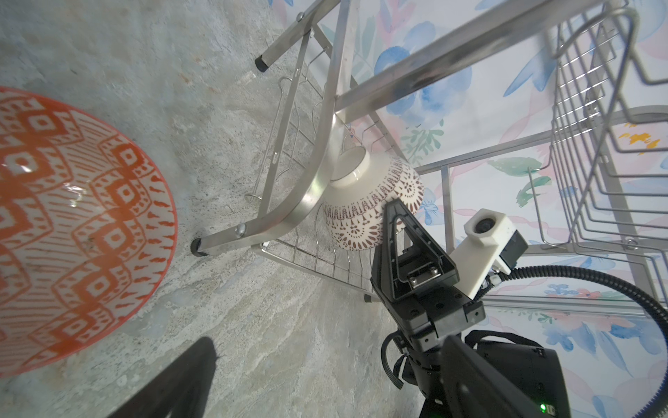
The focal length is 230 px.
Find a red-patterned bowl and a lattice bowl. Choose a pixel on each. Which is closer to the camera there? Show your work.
Red-patterned bowl: at (72, 224), depth ≈ 14.7 cm
Lattice bowl: at (364, 202), depth ≈ 20.9 cm
Compare the depths: 14.7 < 20.9
Closer: red-patterned bowl
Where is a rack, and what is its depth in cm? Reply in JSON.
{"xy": [314, 181], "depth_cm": 13.3}
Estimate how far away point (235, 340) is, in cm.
22.9
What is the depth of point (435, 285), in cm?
20.3
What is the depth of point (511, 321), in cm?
79.3
